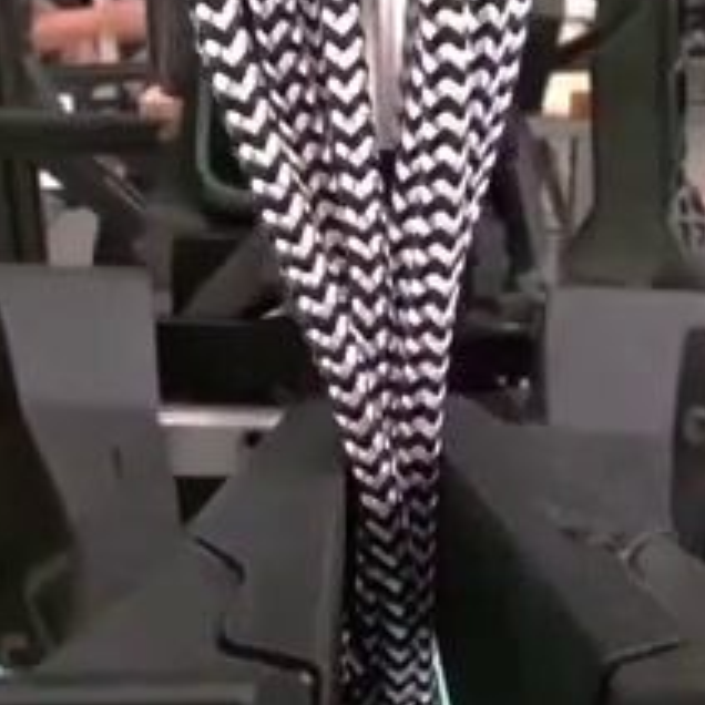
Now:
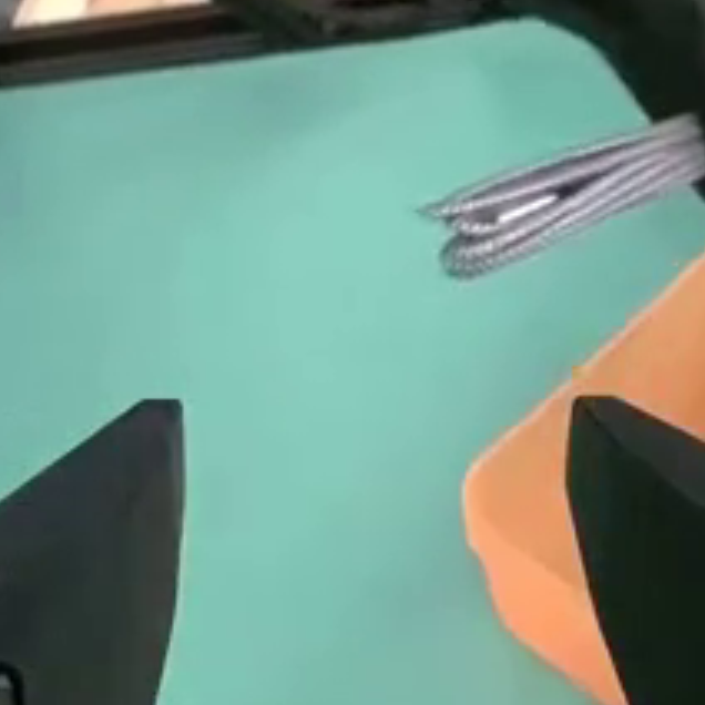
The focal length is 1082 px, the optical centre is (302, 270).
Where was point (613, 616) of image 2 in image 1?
on the gripper
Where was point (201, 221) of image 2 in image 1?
hidden
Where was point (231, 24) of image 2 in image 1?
hidden
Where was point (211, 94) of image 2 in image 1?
hidden
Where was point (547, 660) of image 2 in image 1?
out of view
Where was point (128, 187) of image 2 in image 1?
hidden
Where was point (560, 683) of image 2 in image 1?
out of view
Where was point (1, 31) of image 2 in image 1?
hidden
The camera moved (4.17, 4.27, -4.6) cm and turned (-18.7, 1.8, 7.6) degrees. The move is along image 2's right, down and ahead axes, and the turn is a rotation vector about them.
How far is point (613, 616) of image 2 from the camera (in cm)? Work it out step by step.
Match in image 1: it moves with the camera, so can't triangulate
Depth by eye ~ 9.5 cm
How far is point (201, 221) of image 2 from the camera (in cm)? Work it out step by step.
Match in image 1: hidden, so can't triangulate
Depth by eye ~ 58.8 cm
